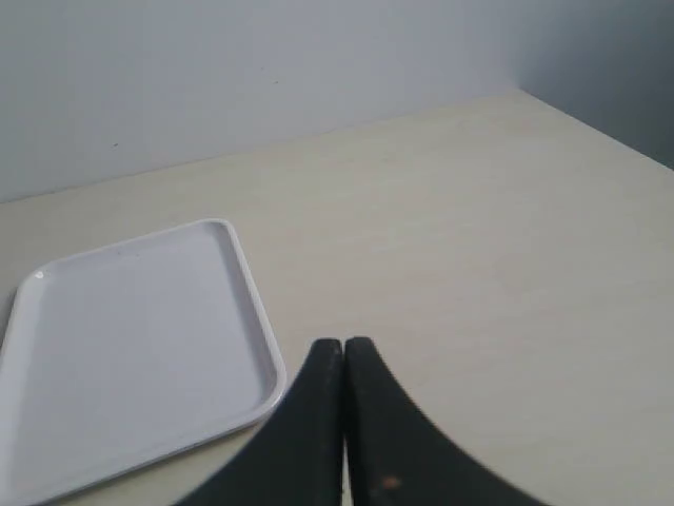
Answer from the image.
- From the camera's point of view, is the spot at pixel (499, 481) or the spot at pixel (178, 205) farther away?
- the spot at pixel (178, 205)
- From the camera's point of view, is the spot at pixel (122, 123) or the spot at pixel (357, 303) farther away?
- the spot at pixel (122, 123)
- How far into the scene is the spot at pixel (39, 185), counting from the camera?
- about 24.7 inches
